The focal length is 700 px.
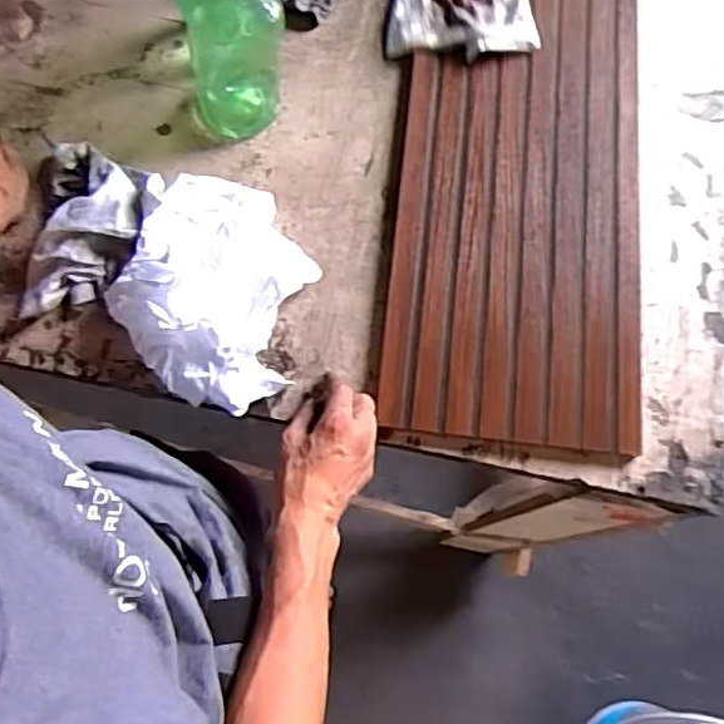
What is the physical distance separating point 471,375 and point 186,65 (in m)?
0.451

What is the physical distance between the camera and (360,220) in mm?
723

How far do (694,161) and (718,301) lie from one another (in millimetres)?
164

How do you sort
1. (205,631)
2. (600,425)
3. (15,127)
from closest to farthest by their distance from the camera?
1. (205,631)
2. (600,425)
3. (15,127)

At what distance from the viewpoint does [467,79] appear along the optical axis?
757 mm

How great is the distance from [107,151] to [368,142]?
27.7 centimetres

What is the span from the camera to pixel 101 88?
760mm

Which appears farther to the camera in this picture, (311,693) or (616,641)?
(616,641)

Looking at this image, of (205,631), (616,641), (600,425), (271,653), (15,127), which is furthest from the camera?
(616,641)

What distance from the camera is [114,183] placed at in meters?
0.689

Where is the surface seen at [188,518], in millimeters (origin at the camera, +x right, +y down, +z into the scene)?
(-136, 124, 552)

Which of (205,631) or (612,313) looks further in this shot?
(612,313)

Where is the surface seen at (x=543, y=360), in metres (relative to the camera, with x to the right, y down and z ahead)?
(0.173, -0.001, 0.670)

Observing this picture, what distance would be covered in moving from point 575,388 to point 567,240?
0.155m

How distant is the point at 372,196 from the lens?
730mm

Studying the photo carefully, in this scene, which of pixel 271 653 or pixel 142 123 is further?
pixel 142 123

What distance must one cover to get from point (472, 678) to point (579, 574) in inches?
11.85

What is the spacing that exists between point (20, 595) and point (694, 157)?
764 millimetres

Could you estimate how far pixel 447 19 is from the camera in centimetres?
77.7

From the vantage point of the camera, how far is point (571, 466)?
0.654 meters

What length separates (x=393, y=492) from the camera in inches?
55.05

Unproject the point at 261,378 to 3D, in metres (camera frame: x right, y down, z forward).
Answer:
(-0.096, 0.016, 0.669)

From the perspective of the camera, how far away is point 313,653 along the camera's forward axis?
1.625 feet
